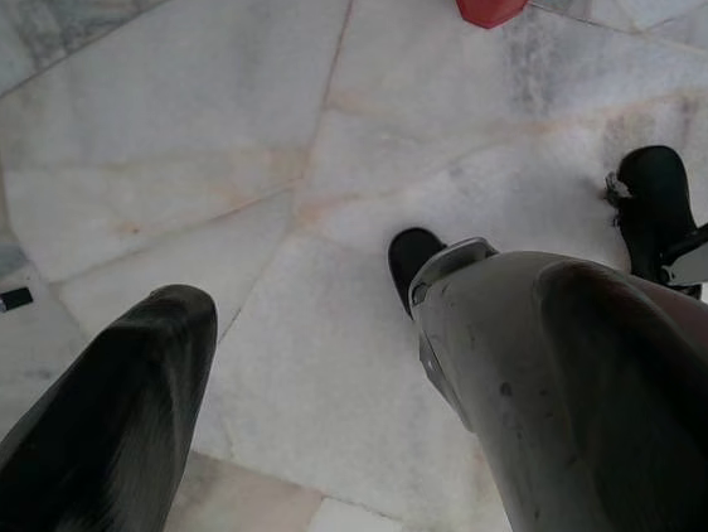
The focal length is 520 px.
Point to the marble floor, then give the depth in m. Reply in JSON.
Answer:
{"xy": [189, 167], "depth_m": 0.600}

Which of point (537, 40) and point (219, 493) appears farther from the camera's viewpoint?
point (219, 493)

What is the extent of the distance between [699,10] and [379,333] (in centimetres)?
49.8

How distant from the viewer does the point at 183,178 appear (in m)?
0.60

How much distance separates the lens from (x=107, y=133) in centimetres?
60.0

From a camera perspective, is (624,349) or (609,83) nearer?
(624,349)

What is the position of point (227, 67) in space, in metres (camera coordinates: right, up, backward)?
(-0.144, 0.226, -0.586)

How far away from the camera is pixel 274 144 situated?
594 millimetres

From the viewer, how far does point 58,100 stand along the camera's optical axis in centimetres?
59.9

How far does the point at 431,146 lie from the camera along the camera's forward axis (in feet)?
1.94

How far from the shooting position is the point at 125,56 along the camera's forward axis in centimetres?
59.0

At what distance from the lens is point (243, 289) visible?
0.61 meters

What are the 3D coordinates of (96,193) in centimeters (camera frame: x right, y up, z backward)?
(-30.9, 8.7, -60.9)

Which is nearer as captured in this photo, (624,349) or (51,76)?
(624,349)

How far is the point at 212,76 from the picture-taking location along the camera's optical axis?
1.928ft

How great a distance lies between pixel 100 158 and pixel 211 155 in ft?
0.44

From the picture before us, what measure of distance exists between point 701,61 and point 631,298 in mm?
640

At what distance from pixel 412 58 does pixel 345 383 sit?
38.5 cm
